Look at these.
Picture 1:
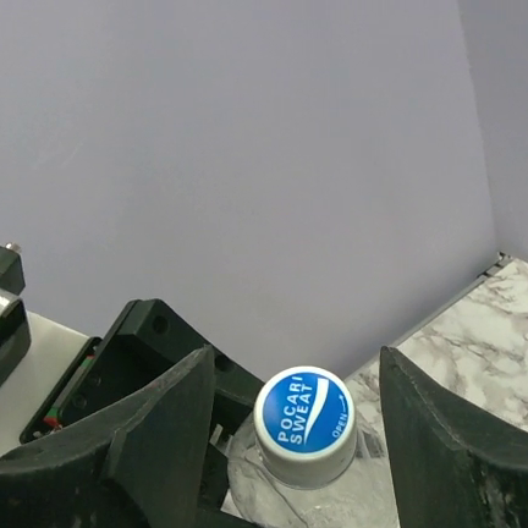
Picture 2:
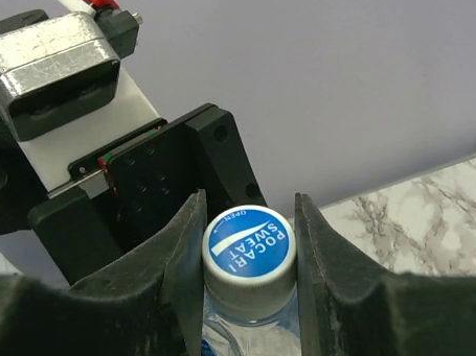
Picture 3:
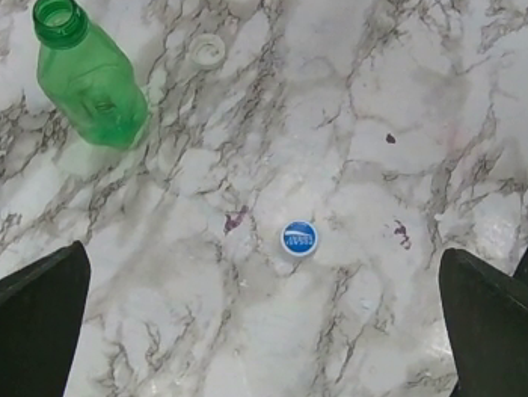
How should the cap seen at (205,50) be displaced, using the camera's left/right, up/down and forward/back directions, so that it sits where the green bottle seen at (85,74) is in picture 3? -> 5.8 centimeters left, 4.7 centimeters down and 13.7 centimeters back
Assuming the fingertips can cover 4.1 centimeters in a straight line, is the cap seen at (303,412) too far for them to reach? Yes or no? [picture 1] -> no
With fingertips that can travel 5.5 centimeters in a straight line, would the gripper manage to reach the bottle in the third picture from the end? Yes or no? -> yes
